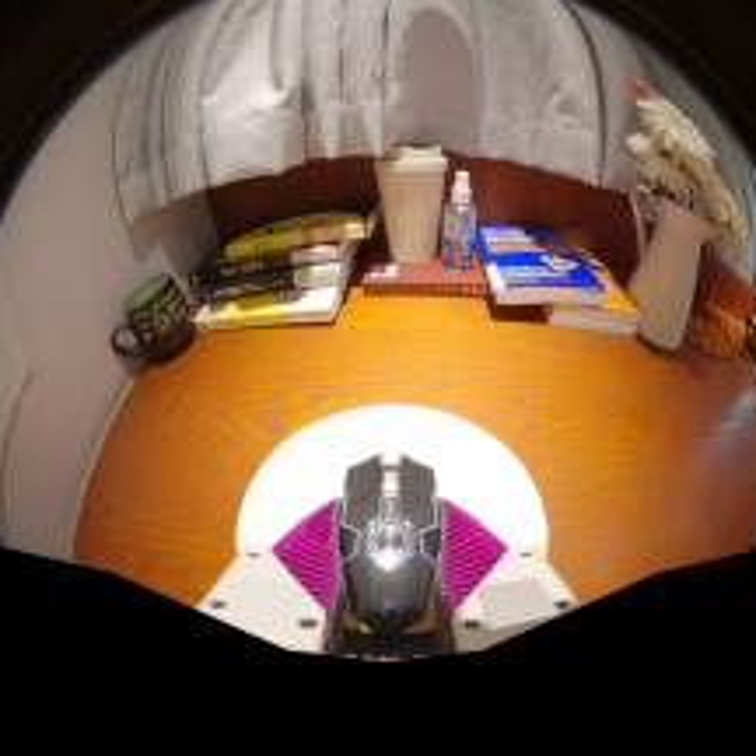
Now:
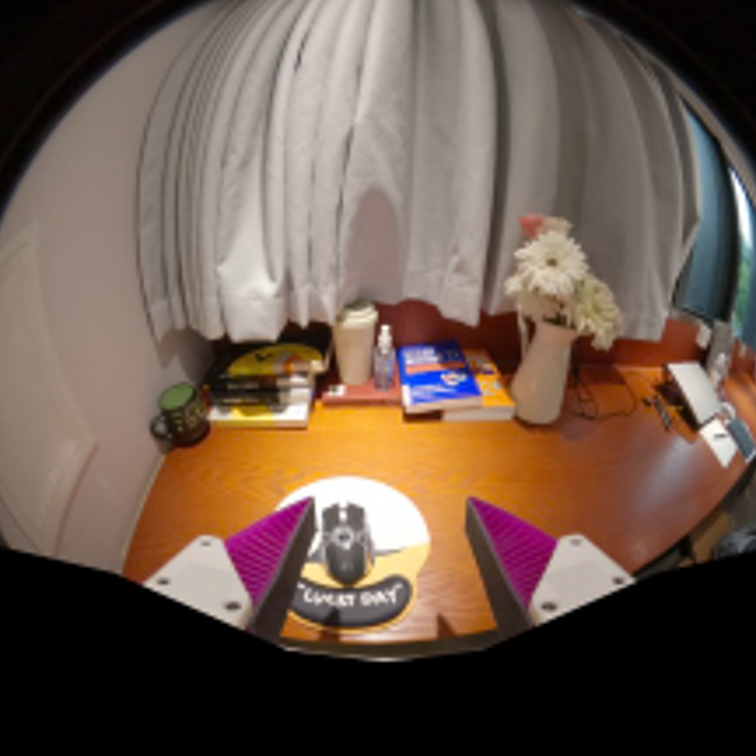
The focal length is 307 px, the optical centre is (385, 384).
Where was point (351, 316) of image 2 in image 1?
[409, 155]
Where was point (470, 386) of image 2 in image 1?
[586, 276]
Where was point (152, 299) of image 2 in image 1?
[124, 175]
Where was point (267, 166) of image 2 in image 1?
out of view
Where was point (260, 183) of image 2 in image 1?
[271, 15]
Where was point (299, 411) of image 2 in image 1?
[323, 297]
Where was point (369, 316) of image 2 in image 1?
[436, 158]
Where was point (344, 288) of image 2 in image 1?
[396, 113]
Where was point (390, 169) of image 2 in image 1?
out of view
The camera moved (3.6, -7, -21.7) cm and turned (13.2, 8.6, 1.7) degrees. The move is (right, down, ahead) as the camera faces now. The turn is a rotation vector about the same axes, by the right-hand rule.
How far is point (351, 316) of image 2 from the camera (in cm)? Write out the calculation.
In image 1: (409, 155)
Lens distortion: too large to triangulate
Depth by eye ≈ 54.9 cm
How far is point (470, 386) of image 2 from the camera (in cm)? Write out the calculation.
In image 1: (586, 276)
Lens distortion: too large to triangulate
Depth by eye ≈ 58.2 cm
